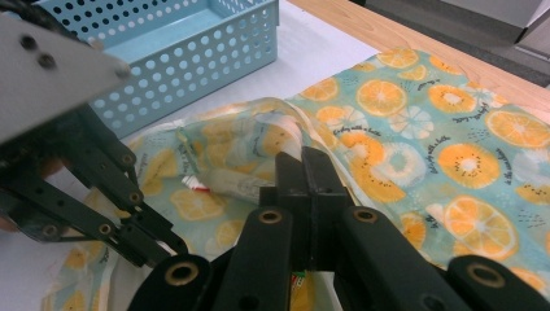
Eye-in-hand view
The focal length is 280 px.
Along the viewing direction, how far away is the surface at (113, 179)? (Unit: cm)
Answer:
15.7 cm
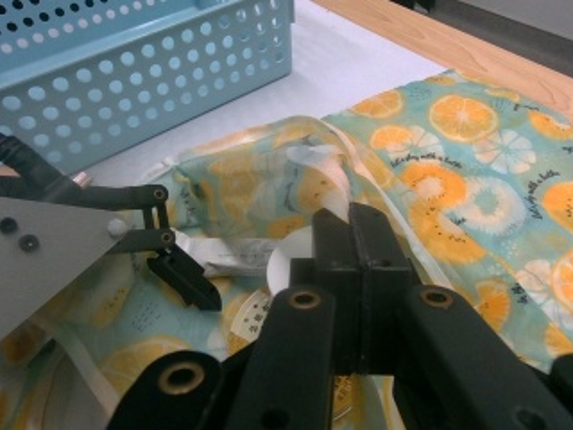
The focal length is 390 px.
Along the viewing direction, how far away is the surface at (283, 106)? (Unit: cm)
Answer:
33.2 cm
